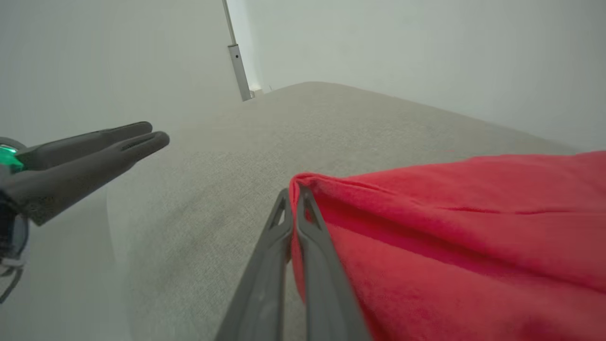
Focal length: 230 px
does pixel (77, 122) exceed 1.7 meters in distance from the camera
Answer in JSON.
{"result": false}

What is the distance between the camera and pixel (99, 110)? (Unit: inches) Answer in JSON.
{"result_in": 30.0}

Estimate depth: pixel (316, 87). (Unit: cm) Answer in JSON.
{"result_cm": 48.6}

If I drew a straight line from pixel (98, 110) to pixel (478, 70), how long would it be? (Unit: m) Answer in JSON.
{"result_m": 1.090}

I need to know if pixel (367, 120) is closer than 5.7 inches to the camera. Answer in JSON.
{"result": false}

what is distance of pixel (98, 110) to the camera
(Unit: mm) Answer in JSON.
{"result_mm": 760}

